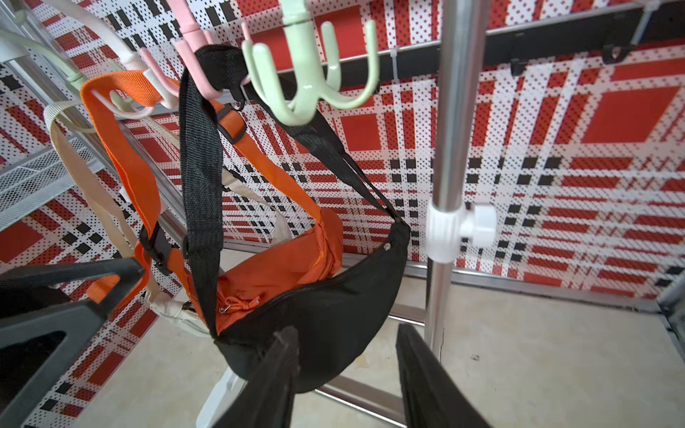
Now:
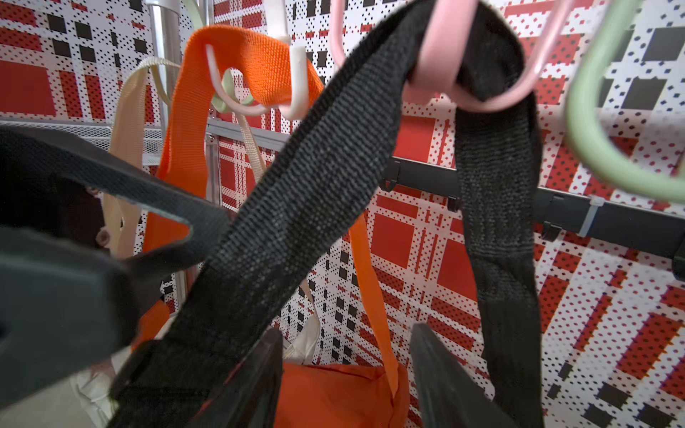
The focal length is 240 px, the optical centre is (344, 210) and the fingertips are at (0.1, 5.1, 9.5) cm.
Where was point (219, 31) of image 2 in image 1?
[95, 80]
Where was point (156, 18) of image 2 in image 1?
[15, 66]
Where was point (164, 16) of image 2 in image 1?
[20, 62]
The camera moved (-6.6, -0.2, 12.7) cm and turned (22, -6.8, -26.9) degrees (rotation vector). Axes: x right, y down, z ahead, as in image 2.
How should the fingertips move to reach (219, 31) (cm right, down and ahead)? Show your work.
Same point in image 1: (95, 80)
Lens distortion: small
With the camera's turn undone = (95, 80) rotated by (-22, 6.8, 26.9) degrees = (226, 120)
Shift in y = 120 - 31 = 89 px
Pixels from centre = 120 - 210 = -90 px
Depth = (focal length * move down - pixels from centre * move ahead) / shift = (240 * (-0.2) - (-90) * 12.7) / 89 = (-48 - (-1143)) / 89 = 1095 / 89 = 12.3 cm
Right of the camera ≈ -6.5 cm
Down from the camera ≈ -8.6 cm
Offset = (right, down, depth) - fingertips = (-6.5, -8.6, 12.3) - (0.1, 5.1, 9.5) = (-6.6, -13.7, 2.8) cm
Would the fingertips close on that exact spot? no
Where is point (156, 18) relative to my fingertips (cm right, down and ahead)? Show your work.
Same point in image 1: (15, 66)
Lens distortion: small
With the camera's turn undone = (15, 66) rotated by (-22, 6.8, 26.9) degrees = (187, 93)
Shift in y = 93 - 18 = 75 px
Pixels from centre = 93 - 210 = -117 px
Depth = (focal length * move down - pixels from centre * move ahead) / shift = (240 * (-0.2) - (-117) * 12.7) / 75 = (-48 - (-1485.9)) / 75 = 1437.9 / 75 = 19.2 cm
Right of the camera ≈ -15.2 cm
Down from the camera ≈ -14.4 cm
Offset = (right, down, depth) - fingertips = (-15.2, -14.4, 19.2) - (0.1, 5.1, 9.5) = (-15.3, -19.5, 9.7) cm
Would the fingertips close on that exact spot? no
